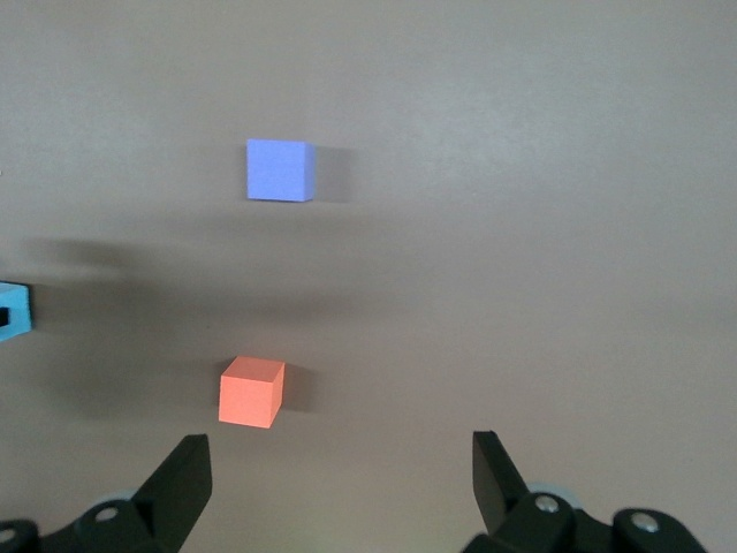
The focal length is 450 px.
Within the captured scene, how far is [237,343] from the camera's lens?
1.857 feet

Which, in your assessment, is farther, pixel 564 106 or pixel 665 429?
pixel 665 429

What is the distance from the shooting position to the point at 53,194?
532mm

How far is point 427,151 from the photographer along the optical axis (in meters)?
0.499

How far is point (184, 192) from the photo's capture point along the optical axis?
1.719 ft

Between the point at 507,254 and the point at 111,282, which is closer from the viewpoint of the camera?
the point at 507,254

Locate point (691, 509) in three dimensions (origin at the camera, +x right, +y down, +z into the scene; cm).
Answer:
(42.6, 30.8, 58.8)

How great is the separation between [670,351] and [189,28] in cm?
67.3

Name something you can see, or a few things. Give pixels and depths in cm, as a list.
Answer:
- orange block (251, 392): 51.7 cm
- purple block (279, 169): 45.2 cm

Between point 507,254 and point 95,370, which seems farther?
point 95,370

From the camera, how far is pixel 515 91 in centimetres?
48.0

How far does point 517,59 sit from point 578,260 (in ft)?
0.771

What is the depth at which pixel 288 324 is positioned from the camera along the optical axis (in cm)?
55.6

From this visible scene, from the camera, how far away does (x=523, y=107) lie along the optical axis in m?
0.483

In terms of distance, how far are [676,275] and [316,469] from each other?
1.685 ft

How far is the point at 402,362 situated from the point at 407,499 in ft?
0.667

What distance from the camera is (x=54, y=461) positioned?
621mm

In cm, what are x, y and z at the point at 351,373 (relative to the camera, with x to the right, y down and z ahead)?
(-2.5, 12.2, 56.8)
